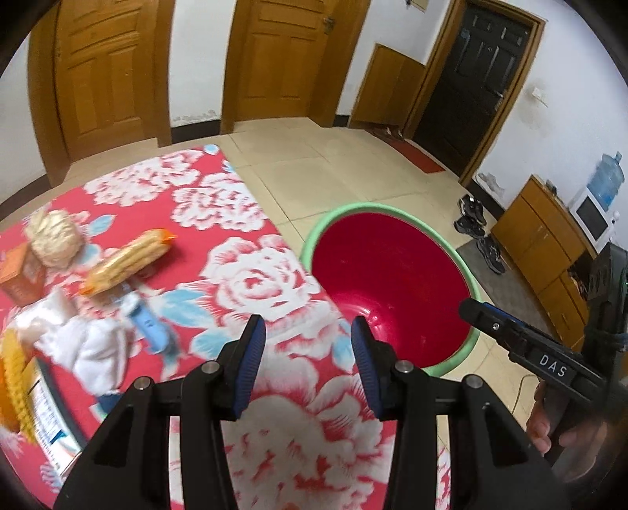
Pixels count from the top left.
Input: Tell me the distance from the viewpoint to the red flowered tablecloth seen at 251,251.
Options: 8.9 centimeters | 33.4 centimeters | 21.5 centimeters | 13.8 centimeters
Output: 21.5 centimeters
Input: closer one? pixel 253,450 / the blue tube seen at 146,323
Options: the blue tube seen at 146,323 | pixel 253,450
Output: pixel 253,450
Input: What's the 3D distance the blue tube seen at 146,323 to pixel 189,358?
Options: 2.3 centimeters | 4.1 centimeters
Output: 4.1 centimeters
Input: Pixel 121,366 is how far from the camera?
Options: 30.6 centimeters | 19.1 centimeters | 11.9 centimeters
Output: 11.9 centimeters
Input: how much behind pixel 156,348 is pixel 179,312
Options: 4.6 centimeters | 3.1 centimeters
Output: 3.1 centimeters
Input: How far back from the lens is pixel 121,262?
Options: 14.1 centimeters | 6.0 centimeters | 9.2 centimeters | 3.9 centimeters
Output: 14.1 centimeters
Input: What is the depth value of pixel 189,358?
Options: 60.9 centimeters | 7.0 centimeters | 29.6 centimeters | 14.4 centimeters
Output: 14.4 centimeters
Input: How far into the scene is pixel 389,430, counting from the camera?
Options: 22.6 centimeters | 13.7 centimeters
Output: 13.7 centimeters
